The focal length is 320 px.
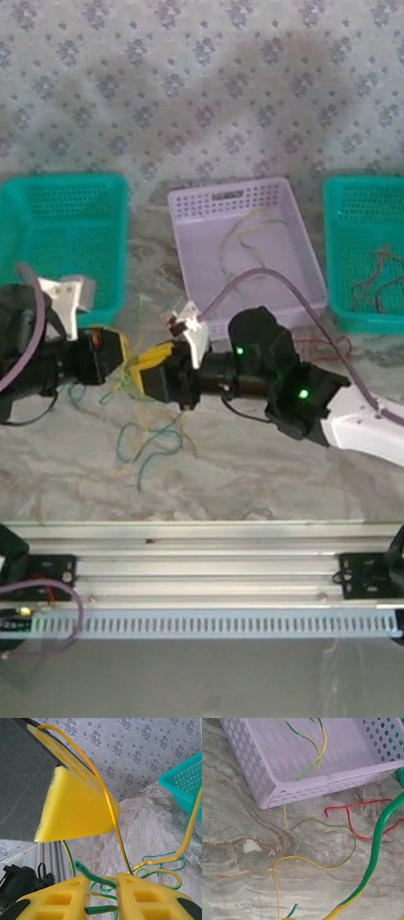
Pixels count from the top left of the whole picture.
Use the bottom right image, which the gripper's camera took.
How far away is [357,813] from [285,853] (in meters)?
0.142

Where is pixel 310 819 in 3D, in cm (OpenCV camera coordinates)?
(1.2, 0.1, 45.1)

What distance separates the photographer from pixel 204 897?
35.4 centimetres

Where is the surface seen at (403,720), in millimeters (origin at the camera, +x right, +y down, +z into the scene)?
(163, -159, 506)

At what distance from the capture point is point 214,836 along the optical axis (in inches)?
15.24

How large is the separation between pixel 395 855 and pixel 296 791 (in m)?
0.196

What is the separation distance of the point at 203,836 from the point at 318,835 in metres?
0.150

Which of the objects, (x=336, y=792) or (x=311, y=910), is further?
(x=336, y=792)

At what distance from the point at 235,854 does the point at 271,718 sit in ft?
0.727

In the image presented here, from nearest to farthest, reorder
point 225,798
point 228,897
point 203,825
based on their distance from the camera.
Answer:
point 228,897 → point 203,825 → point 225,798

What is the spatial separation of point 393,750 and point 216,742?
26.6cm

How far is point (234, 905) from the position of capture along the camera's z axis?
0.362 meters

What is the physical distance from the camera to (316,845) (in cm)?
43.6

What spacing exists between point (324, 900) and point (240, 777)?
19.6cm

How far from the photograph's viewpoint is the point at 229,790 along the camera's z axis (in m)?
0.420

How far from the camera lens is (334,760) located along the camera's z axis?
0.510 m

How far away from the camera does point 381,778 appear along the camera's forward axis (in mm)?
522

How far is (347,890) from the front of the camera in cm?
42.5

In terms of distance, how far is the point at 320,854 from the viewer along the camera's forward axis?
0.434 m

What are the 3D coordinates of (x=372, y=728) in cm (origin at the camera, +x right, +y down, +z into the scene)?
(11.8, -15.2, 53.6)

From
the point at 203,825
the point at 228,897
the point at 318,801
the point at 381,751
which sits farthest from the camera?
the point at 381,751

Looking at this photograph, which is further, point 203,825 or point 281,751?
point 281,751

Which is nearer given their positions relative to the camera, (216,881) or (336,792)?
(216,881)
